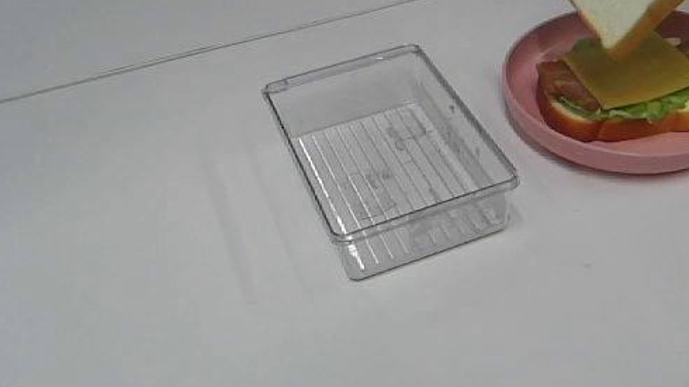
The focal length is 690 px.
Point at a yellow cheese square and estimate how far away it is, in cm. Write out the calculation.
Pixel: (654, 71)
Edge pixels: (578, 78), (684, 57)
Size in pixels = sqrt((684 - 578)^2 + (78 - 57)^2) = 108 px
Physical size ≈ 9.1 cm
Distance = focal length * physical size / size in pixels = 690 * 9.1 / 108 = 58.1 cm
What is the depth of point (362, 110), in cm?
59.3
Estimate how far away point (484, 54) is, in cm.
64.9
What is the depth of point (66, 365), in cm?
43.9
